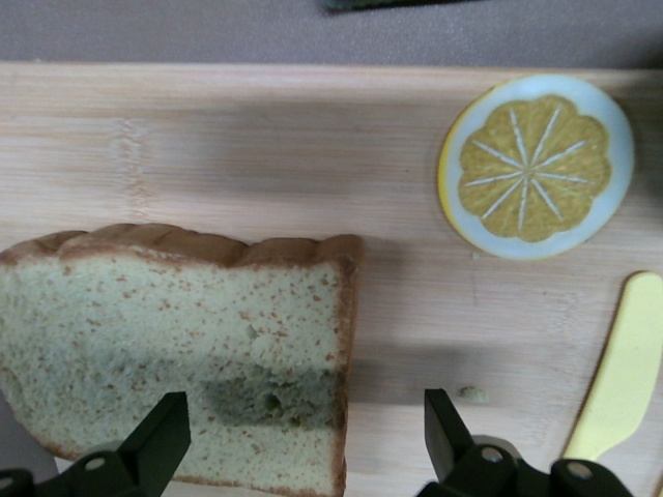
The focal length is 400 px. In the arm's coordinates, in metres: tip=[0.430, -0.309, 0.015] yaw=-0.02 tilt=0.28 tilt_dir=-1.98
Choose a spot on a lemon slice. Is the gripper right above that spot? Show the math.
Lemon slice: pixel (532, 165)
Going straight down, the gripper lands at: (307, 395)
Gap right in the image ≈ 0.074 m
Gap up in the image ≈ 0.094 m
Image right, in the arm's axes = (cos(yaw), sin(yaw)) = (cos(-0.02), sin(-0.02)) = (1.000, -0.020)
Image up, in the arm's axes = (-sin(yaw), cos(yaw)) = (0.020, 1.000)
Move = gap right · image right + gap up · image up = 0.074 · (1.000, -0.020) + 0.094 · (0.020, 1.000) = (0.076, 0.093) m
Target = tip + move = (0.430, -0.309) + (0.076, 0.093) = (0.506, -0.216) m
Distance to move = √(0.076² + 0.093²) = 0.120 m
Lined up (within 0.02 m)? 0.120 ≥ 0.02, so no
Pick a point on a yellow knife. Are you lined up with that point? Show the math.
Yellow knife: pixel (622, 362)
Going straight down, the gripper lands at: (307, 395)
Gap right in the image ≈ 0.120 m
Gap up in the image ≈ 0.019 m
Image right, in the arm's axes = (cos(yaw), sin(yaw)) = (cos(-0.02), sin(-0.02)) = (1.000, -0.020)
Image up, in the arm's axes = (-sin(yaw), cos(yaw)) = (0.020, 1.000)
Move = gap right · image right + gap up · image up = 0.120 · (1.000, -0.020) + 0.019 · (0.020, 1.000) = (0.120, 0.017) m
Target = tip + move = (0.430, -0.309) + (0.120, 0.017) = (0.550, -0.292) m
Distance to move = √(0.120² + 0.017²) = 0.121 m
Lined up (within 0.02 m)? 0.121 ≥ 0.02, so no
